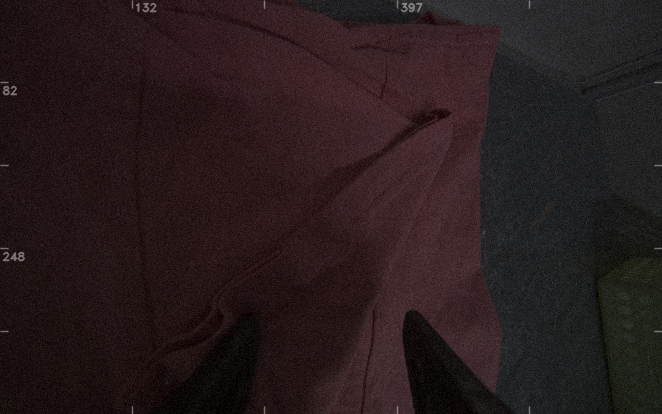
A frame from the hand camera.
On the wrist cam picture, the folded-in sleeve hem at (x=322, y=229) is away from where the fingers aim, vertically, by 2.7 cm up.
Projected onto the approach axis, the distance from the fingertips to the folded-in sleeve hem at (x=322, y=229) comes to 3.0 cm.
